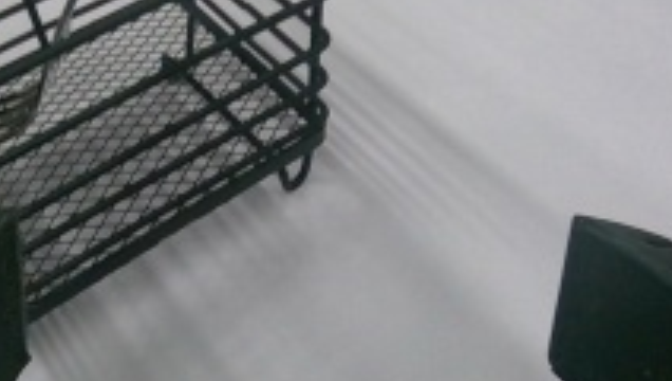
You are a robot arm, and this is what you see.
The surface at (489,255) appears at a camera distance of 8.1 in.
The surface at (58,147) appears at a camera distance of 8.6 in.
The surface at (153,233) appears at a camera distance of 6.5 in.
